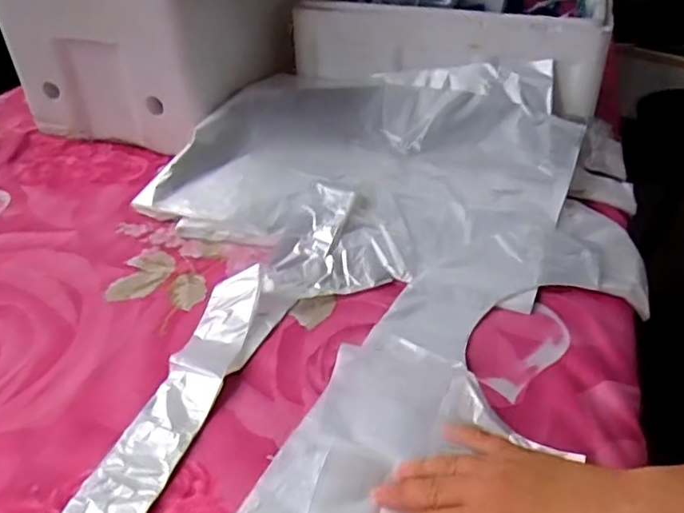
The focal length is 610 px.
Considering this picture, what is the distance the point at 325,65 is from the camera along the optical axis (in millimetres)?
777

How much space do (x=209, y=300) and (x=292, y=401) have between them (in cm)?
13.1

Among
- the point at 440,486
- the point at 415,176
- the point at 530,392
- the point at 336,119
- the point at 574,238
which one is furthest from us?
the point at 336,119

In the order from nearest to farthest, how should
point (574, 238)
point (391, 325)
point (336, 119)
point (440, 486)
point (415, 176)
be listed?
point (440, 486) < point (391, 325) < point (574, 238) < point (415, 176) < point (336, 119)

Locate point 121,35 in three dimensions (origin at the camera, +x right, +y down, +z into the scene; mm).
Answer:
(-245, -247, 689)

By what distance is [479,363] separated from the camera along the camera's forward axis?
47.6 centimetres

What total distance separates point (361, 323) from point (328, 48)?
400mm

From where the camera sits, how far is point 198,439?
0.43m

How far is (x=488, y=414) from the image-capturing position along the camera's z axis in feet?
1.39

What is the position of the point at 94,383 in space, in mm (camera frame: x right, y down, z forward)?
(-189, 97, 473)

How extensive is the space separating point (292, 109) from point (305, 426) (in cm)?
40.1

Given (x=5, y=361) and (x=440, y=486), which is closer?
(x=440, y=486)

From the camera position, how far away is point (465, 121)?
721 mm

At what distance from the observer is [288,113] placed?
0.70 m

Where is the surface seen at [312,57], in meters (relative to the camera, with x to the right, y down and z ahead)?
(-0.037, -0.253, 0.776)

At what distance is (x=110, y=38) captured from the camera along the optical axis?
0.70 meters

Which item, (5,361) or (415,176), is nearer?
(5,361)

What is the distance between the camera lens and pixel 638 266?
1.834ft

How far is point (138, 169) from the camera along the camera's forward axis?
74.5cm

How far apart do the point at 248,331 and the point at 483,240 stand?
0.24m

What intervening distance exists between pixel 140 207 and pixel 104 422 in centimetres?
27.6

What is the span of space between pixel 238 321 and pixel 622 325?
326 mm
